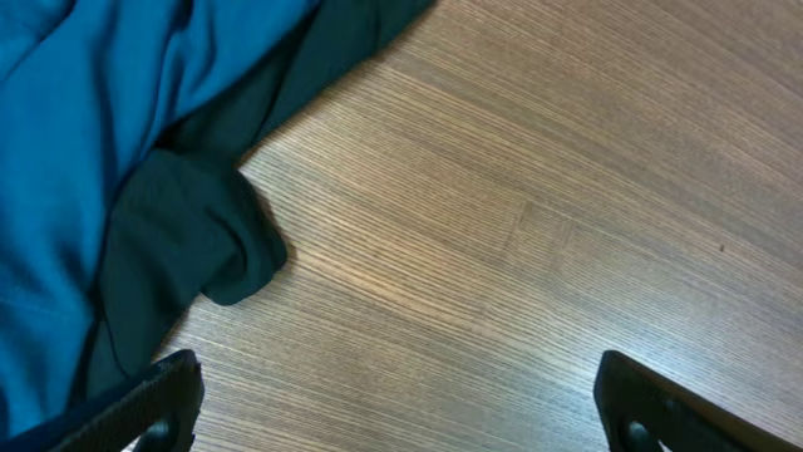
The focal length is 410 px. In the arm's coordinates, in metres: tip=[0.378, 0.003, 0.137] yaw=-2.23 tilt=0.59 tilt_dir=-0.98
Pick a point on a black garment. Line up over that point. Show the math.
Black garment: pixel (193, 242)
Where the gripper would land: (347, 309)
Offset right in the picture ~ -0.075 m
Offset up in the picture ~ 0.035 m
Picture right, in the arm's axes = (cos(yaw), sin(yaw)) = (cos(-2.23), sin(-2.23)) = (-0.612, -0.790)
Picture up, in the arm's axes = (-sin(yaw), cos(yaw)) = (0.790, -0.612)
Move = offset right * picture right + offset up * picture up = -0.075 * (-0.612, -0.790) + 0.035 * (0.790, -0.612) = (0.074, 0.038) m
Target = tip + move = (0.378, 0.003) + (0.074, 0.038) = (0.452, 0.041) m
Distance to move = sqrt(0.074**2 + 0.038**2) = 0.083 m
Already lined up (within 0.02 m)? 0.083 >= 0.02, so no
